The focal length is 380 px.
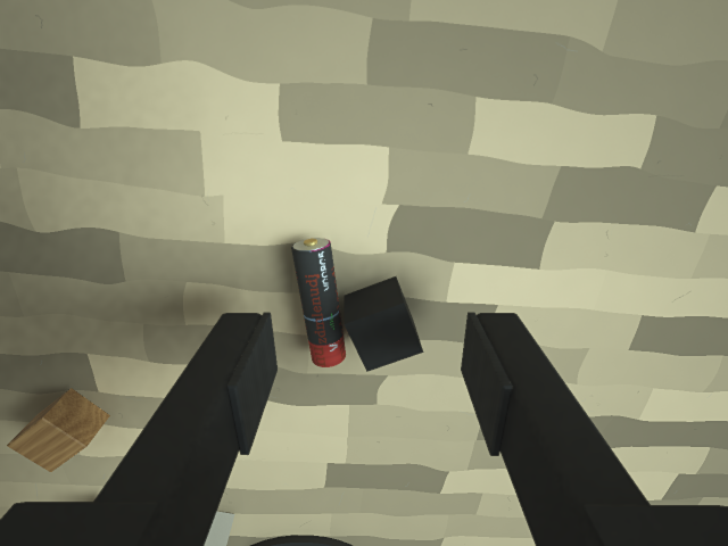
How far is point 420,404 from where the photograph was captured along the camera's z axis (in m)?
0.180

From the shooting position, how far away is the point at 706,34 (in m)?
0.122

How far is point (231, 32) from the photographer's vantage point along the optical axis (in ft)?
0.381

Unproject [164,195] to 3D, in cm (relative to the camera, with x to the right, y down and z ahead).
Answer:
(-7.1, -2.8, 13.5)

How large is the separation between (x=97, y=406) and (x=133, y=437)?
23 mm

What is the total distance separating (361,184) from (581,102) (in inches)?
3.13

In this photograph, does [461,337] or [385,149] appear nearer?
[385,149]

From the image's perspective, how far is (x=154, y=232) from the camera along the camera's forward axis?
0.460 ft

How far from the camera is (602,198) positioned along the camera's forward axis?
0.469ft

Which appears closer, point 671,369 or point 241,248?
point 241,248

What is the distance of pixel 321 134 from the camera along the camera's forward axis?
129 mm

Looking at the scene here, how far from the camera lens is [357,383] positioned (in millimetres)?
173

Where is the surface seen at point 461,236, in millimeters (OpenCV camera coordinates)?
(37, -14, 146)

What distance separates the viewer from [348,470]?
19.5 cm

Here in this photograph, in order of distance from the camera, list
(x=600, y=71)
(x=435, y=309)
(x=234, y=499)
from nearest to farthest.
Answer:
(x=600, y=71) → (x=435, y=309) → (x=234, y=499)

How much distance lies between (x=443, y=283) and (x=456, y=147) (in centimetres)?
5.3

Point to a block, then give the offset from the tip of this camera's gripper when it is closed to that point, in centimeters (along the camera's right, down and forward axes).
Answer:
(380, 324), offset (0.4, -0.4, 1.0)

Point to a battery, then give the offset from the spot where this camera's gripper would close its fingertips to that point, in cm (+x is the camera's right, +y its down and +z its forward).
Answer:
(320, 300), offset (-1.8, -1.2, 1.4)

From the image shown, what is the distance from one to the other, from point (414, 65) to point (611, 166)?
80 mm
